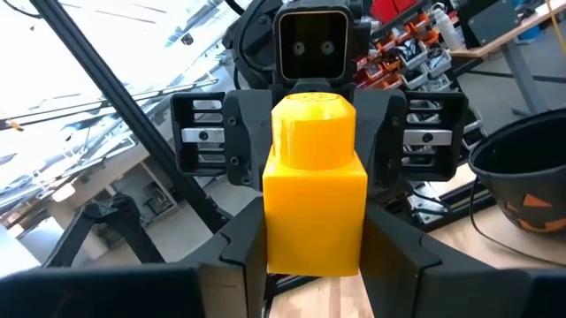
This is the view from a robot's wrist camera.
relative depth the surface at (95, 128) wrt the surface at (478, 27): 9.0ft.
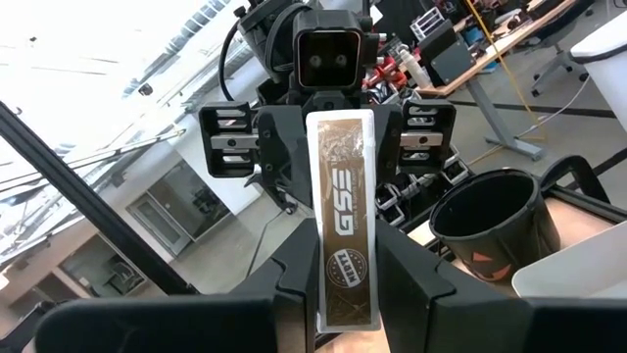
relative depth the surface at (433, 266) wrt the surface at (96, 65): -10.4ft.
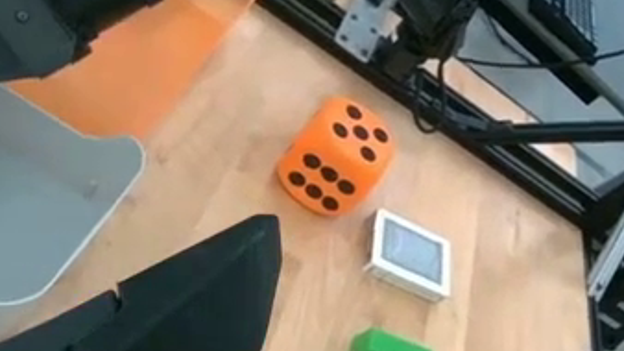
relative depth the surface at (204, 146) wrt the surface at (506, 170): -0.7ft.
